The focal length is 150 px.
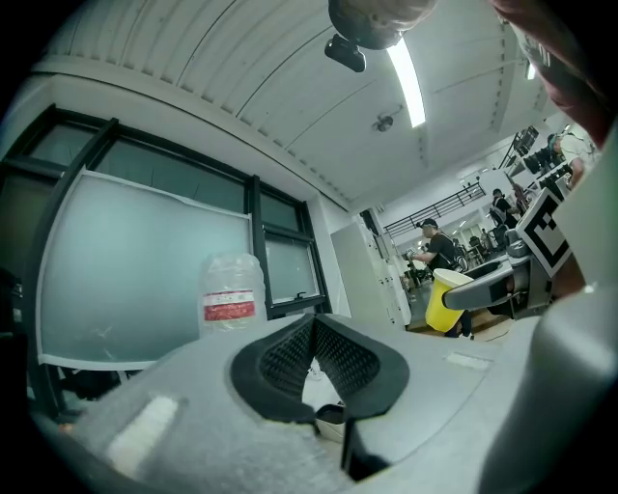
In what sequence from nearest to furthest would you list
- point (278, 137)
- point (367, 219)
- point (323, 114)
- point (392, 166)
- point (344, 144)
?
point (323, 114) < point (278, 137) < point (344, 144) < point (392, 166) < point (367, 219)

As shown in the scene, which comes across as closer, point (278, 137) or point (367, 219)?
point (278, 137)

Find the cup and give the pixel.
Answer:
[440, 316]

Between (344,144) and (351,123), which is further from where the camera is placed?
(344,144)

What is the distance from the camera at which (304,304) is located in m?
1.506

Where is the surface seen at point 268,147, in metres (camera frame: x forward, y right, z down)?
(1.503, -0.493, -1.141)

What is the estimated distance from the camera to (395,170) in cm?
233.4

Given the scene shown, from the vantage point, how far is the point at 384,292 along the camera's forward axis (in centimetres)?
148.9

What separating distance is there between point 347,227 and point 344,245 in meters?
0.238

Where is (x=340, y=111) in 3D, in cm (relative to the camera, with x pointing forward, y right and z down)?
(131.4, 34.1, -152.1)

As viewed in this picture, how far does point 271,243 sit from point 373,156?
2040mm

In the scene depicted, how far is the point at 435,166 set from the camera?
2.223 m

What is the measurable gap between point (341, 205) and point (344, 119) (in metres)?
1.646

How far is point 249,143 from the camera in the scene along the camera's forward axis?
1.302 m

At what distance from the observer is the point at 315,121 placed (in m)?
1.399

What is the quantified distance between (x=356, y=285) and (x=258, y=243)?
117.1 cm

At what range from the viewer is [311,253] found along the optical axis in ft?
6.611

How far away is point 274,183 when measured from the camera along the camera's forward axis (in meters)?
1.863

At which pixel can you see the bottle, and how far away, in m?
(232, 295), 0.467 m
